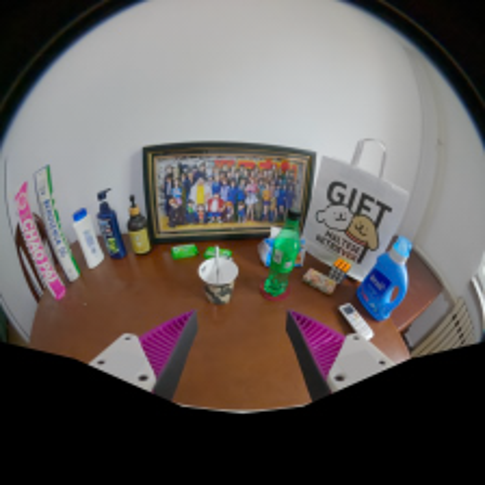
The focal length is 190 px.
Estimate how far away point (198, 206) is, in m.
0.640
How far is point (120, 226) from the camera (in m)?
0.669
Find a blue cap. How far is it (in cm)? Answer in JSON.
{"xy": [83, 215], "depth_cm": 42.9}
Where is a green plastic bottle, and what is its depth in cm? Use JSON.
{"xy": [286, 243], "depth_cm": 40.5}
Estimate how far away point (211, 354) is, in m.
0.356
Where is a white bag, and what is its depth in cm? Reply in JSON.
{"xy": [354, 215], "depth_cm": 51.1}
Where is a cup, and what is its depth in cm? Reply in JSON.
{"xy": [217, 276], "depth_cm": 48.3}
